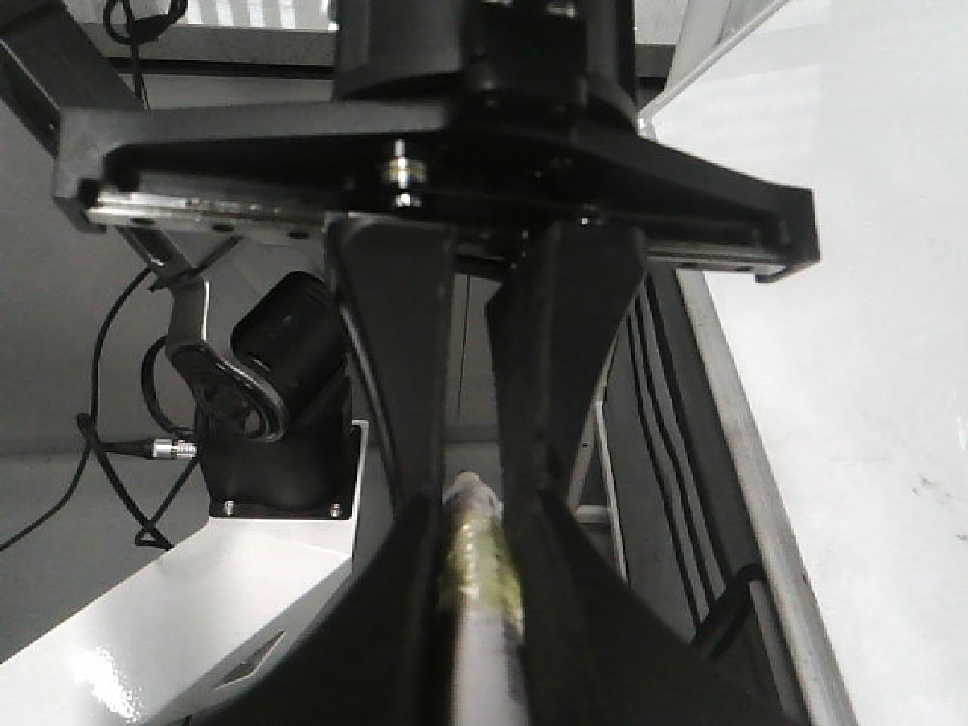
1. Figure out whether the black joint housing @ column 280, row 400 lies left or right of the hand.
left
2. What is the forward (approach-axis) distance from the jaw tips to the black joint housing @ column 280, row 400?
about 26.3 cm
